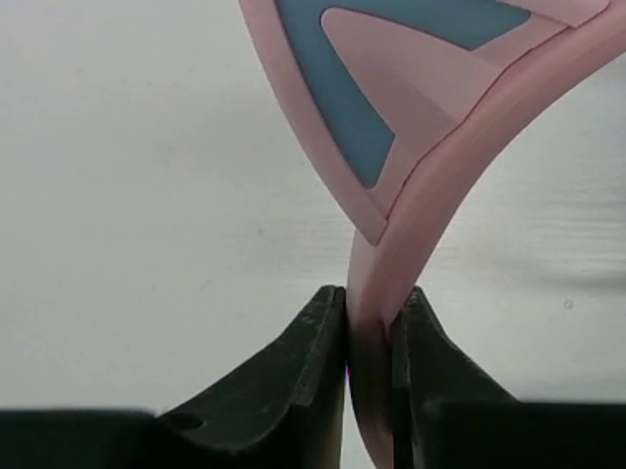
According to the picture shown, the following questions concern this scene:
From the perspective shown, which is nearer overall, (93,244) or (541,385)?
(541,385)

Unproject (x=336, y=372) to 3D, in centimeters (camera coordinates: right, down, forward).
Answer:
(0.4, 2.4, 11.3)

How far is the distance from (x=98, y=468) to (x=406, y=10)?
8.5 cm

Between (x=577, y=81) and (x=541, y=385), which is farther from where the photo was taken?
(x=541, y=385)

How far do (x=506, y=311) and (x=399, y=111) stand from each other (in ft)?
0.70

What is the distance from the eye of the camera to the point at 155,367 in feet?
1.22

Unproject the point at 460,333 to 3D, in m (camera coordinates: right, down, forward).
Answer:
(0.072, 0.048, 0.309)

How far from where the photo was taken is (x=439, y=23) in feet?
0.33

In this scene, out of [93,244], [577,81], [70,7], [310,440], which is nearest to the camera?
[310,440]

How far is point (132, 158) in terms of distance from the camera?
1.122 feet

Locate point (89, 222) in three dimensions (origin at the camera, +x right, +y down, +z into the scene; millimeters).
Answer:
(-118, -6, 360)

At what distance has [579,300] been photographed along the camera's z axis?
11.28 inches

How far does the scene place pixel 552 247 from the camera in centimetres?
28.5

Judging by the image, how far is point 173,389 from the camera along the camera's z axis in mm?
372

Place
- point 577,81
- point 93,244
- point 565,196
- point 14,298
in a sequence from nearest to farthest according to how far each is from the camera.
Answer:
1. point 577,81
2. point 565,196
3. point 93,244
4. point 14,298

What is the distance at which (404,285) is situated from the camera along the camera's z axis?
123mm

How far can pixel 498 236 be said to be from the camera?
0.29 m

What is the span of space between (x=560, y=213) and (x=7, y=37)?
11.41 inches

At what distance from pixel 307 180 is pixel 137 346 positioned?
14.1cm

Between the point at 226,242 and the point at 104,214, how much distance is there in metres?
0.07

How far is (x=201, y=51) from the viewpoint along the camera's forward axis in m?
0.32

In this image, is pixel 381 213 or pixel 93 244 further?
pixel 93 244

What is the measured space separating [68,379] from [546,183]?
11.46 inches
